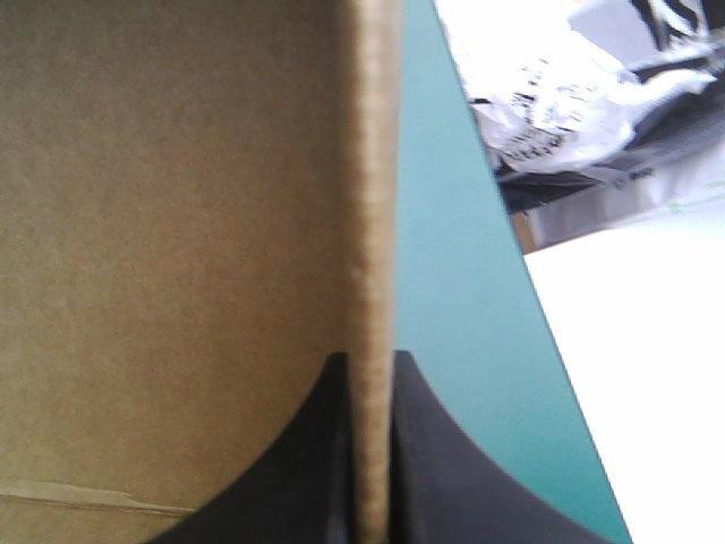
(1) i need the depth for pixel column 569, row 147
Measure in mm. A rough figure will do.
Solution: 445
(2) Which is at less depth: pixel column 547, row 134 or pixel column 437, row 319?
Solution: pixel column 437, row 319
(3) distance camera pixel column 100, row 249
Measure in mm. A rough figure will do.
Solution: 160
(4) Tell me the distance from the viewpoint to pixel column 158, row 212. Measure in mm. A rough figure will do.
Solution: 156
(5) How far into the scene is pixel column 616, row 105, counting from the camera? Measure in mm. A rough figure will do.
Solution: 410
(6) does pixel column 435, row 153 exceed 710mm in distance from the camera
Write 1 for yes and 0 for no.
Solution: 0
